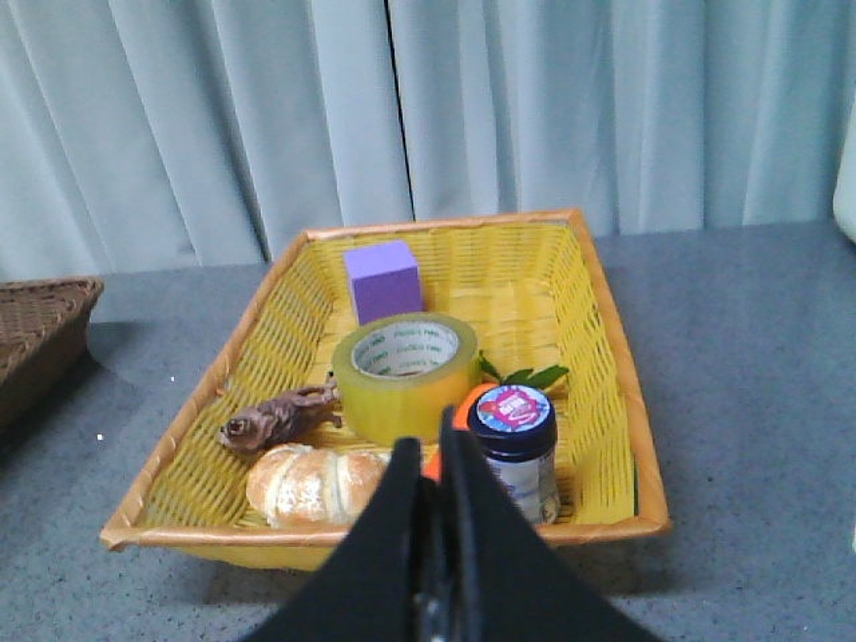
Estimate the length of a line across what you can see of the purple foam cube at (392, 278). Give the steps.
Physical size ≈ 6.3 cm
Edges: (350, 288), (419, 272)
Size in the image = √((419 − 350)² + (288 − 272)²) = 71 px
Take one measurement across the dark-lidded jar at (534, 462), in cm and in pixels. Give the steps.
Physical size ≈ 8.2 cm
Edges: (495, 386), (559, 510)
Size in the image = √((559 − 495)² + (510 − 386)²) = 140 px
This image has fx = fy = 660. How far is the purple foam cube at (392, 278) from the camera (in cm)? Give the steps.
Distance = focal length × physical size ÷ size in the image = 660 × 6.3 ÷ 71 = 58.6 cm
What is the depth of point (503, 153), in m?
0.754
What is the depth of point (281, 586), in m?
0.384
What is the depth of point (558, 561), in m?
0.075
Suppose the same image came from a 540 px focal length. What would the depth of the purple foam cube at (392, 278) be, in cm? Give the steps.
Distance = focal length × physical size ÷ size in the image = 540 × 6.3 ÷ 71 = 47.9 cm
